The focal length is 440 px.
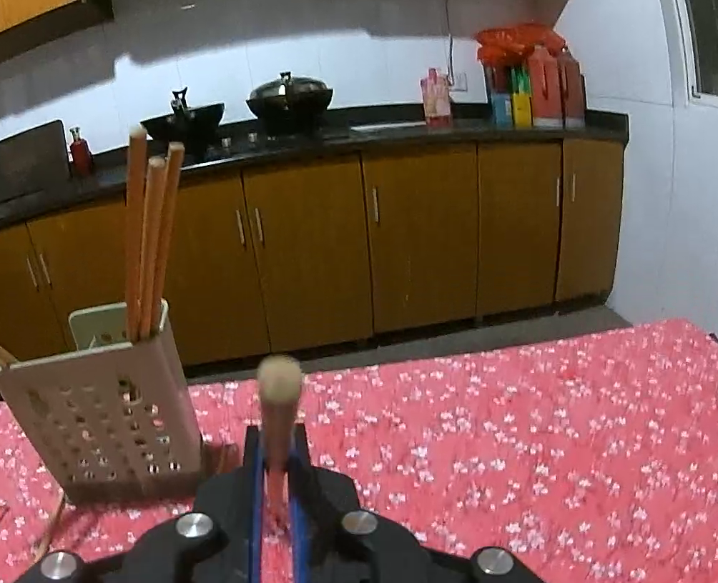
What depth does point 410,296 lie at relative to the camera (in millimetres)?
1590

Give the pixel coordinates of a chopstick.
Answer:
(279, 402)

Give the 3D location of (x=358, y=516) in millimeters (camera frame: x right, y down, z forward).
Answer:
(1, 44, 79)

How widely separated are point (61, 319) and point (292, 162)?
0.981 meters

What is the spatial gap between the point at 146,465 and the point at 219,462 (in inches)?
2.61

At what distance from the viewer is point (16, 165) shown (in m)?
1.461

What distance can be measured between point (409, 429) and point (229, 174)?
1.120 metres

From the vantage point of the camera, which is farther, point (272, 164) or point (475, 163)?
point (475, 163)

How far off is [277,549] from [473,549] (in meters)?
0.132

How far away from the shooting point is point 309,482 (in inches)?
3.55

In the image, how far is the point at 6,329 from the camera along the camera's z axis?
1.249 m

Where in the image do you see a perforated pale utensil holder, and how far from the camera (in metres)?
(106, 416), 0.252 metres

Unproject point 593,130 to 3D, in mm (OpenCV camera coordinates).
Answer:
(988, -665, 1537)

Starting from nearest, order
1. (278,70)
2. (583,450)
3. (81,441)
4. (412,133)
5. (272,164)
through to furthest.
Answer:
(81,441)
(583,450)
(272,164)
(412,133)
(278,70)

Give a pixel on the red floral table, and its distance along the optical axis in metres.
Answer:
(563, 474), 0.302 metres

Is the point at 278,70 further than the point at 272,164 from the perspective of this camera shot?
Yes

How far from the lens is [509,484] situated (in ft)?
0.983

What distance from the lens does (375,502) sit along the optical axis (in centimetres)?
29.1

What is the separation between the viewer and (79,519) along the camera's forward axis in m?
0.258

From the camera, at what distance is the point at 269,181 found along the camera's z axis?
51.85 inches
